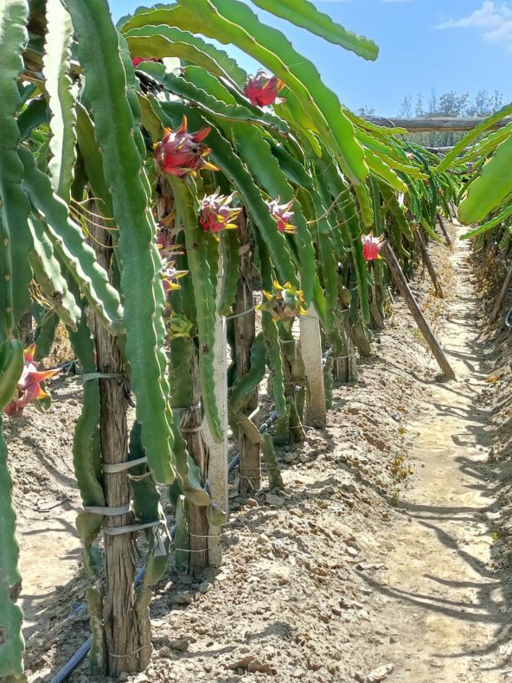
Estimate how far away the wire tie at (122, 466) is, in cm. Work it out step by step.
Opposite edges: (103, 470), (146, 461)
Actual span ~ 10.7 cm
Span in pixels = sqrt((146 - 103)**2 + (470 - 461)**2) = 44 px
Focal length ~ 870 px
Depth = focal length * actual span / span in pixels = 870 * 10.7 / 44 = 211.6 cm
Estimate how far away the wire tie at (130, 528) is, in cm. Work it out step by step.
Opposite edges: (102, 530), (164, 522)
Actual span ~ 15.6 cm
Span in pixels = sqrt((164 - 102)**2 + (530 - 522)**2) = 63 px
Depth = focal length * actual span / span in pixels = 870 * 15.6 / 63 = 215.4 cm
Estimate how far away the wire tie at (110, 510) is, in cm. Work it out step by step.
Opposite edges: (83, 511), (131, 508)
Actual span ~ 11.6 cm
Span in pixels = sqrt((131 - 83)**2 + (511 - 508)**2) = 48 px
Depth = focal length * actual span / span in pixels = 870 * 11.6 / 48 = 210.2 cm
